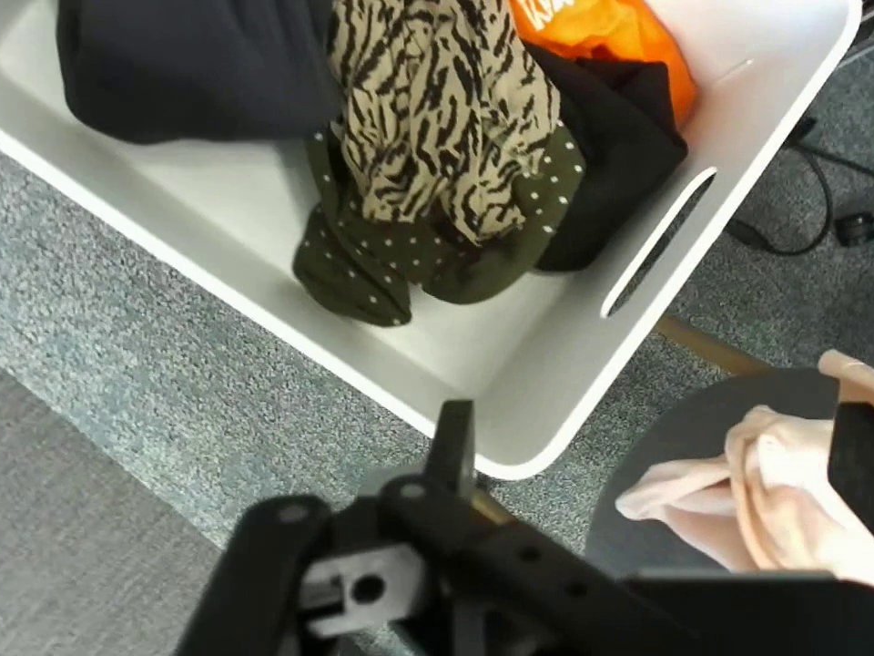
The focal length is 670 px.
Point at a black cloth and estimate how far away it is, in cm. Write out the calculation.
Location: (185, 69)
Opposite edges: (62, 71), (330, 71)
Span in the image = 330 - 62 = 268 px
Physical span: about 13.7 cm
Distance = focal length * physical span / span in the image = 670 * 13.7 / 268 = 34.2 cm
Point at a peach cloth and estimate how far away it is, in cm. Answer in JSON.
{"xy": [747, 502], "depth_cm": 39.5}
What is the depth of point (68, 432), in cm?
105.7
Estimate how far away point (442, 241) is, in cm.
37.7
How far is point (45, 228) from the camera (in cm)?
103.1
